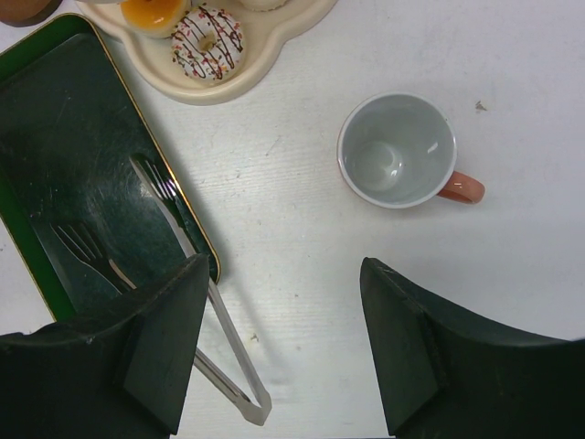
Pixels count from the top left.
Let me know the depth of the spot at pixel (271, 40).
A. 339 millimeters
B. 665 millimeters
A
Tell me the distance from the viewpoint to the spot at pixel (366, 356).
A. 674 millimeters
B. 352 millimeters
B
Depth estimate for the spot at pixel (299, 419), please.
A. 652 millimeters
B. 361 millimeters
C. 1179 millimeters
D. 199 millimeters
B
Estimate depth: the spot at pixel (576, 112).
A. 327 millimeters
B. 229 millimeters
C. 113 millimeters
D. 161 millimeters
A
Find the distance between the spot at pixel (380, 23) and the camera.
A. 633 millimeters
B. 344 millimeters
B
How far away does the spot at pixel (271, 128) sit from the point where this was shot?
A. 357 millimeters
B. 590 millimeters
A
